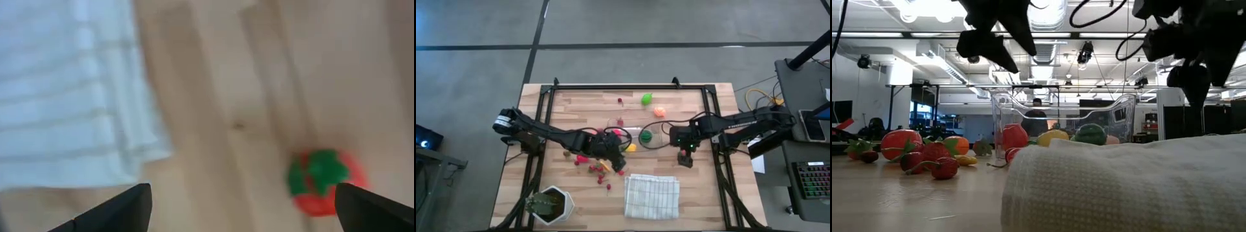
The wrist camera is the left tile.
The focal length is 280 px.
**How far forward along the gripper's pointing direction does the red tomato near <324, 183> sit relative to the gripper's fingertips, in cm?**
4.2 cm.

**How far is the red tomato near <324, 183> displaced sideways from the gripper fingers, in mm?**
Right: 45 mm.

